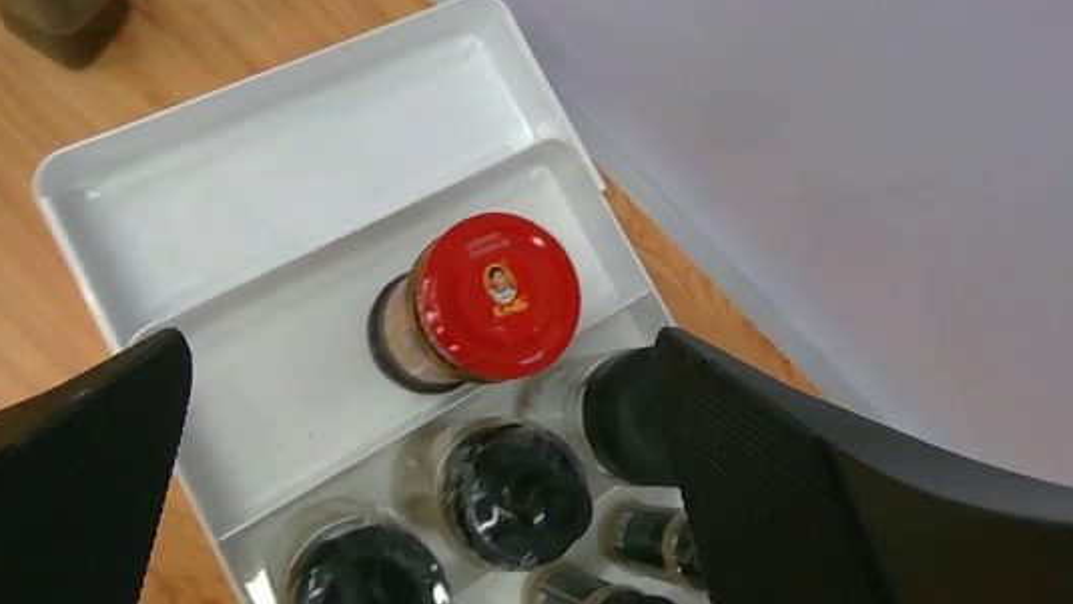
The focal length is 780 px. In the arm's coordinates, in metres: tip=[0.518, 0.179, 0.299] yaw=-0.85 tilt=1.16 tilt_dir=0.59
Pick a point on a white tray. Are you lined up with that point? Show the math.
White tray: pixel (243, 219)
Going straight down, the gripper lands at: (284, 424)
Gap right in the picture ≈ -0.026 m
Gap up in the picture ≈ 0.108 m
Picture right, in the arm's axes = (cos(yaw), sin(yaw)) = (cos(-0.85), sin(-0.85)) = (0.660, -0.751)
Picture up, in the arm's axes = (-sin(yaw), cos(yaw)) = (0.751, 0.660)
Move = gap right * picture right + gap up * picture up = -0.026 * (0.660, -0.751) + 0.108 * (0.751, 0.660) = (0.064, 0.091) m
Target = tip + move = (0.518, 0.179) + (0.064, 0.091) = (0.582, 0.270) m
Distance to move = sqrt(0.064^2 + 0.091^2) = 0.111 m
Lined up (within 0.02 m)? 0.111 >= 0.02, so no
